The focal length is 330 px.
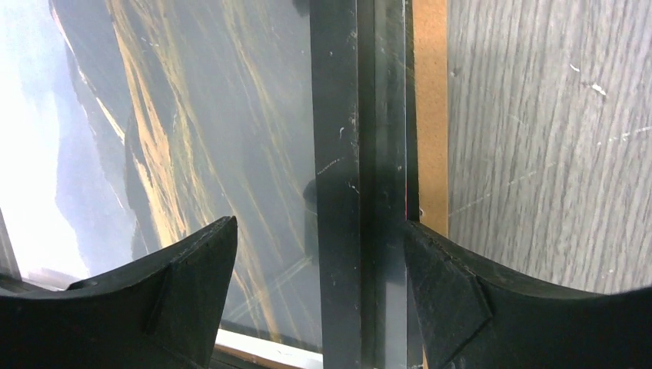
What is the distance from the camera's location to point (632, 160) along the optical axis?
0.117m

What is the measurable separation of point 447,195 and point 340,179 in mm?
48

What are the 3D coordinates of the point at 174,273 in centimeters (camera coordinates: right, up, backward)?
(-4.0, -2.3, -8.8)

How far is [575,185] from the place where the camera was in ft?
0.413

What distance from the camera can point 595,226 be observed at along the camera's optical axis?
0.126 meters

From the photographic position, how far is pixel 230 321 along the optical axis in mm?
216

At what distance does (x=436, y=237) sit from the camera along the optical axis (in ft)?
0.391

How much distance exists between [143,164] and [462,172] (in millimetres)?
196

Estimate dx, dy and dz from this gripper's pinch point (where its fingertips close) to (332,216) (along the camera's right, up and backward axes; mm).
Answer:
(6, 3, -13)

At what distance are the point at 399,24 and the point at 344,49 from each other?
0.024m

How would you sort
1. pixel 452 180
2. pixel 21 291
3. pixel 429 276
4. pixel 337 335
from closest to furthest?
1. pixel 429 276
2. pixel 452 180
3. pixel 337 335
4. pixel 21 291

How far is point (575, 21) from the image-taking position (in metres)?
0.116

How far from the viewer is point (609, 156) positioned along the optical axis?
12.0cm

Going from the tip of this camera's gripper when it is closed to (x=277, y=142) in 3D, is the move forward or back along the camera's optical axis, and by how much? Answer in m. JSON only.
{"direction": "forward", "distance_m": 0.024}

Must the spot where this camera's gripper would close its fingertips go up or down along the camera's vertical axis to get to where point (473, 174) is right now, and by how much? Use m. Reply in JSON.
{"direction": "up", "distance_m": 0.023}

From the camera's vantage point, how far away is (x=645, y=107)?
11.3 centimetres

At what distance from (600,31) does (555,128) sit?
35 millimetres

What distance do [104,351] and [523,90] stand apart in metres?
0.151

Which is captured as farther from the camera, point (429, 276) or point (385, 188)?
point (385, 188)

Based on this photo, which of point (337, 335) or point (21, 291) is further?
point (21, 291)

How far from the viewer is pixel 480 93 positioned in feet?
0.436

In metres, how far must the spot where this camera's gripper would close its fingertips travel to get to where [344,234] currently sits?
0.018

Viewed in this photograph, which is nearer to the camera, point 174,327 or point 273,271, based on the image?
point 174,327

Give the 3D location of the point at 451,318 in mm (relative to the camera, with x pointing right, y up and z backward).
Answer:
(36, -38, -94)

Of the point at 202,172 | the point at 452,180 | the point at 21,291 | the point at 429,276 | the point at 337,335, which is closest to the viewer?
the point at 429,276

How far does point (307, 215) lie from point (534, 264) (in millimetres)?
105

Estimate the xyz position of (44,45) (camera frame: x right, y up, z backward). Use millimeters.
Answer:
(-203, 102, -237)
